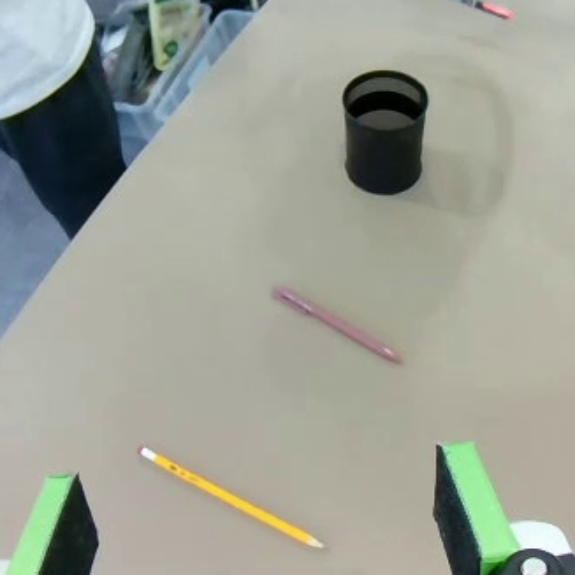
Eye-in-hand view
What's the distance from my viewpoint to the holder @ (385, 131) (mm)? 570 millimetres
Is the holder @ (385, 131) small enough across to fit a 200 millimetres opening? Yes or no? yes
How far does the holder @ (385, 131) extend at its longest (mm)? 127 millimetres
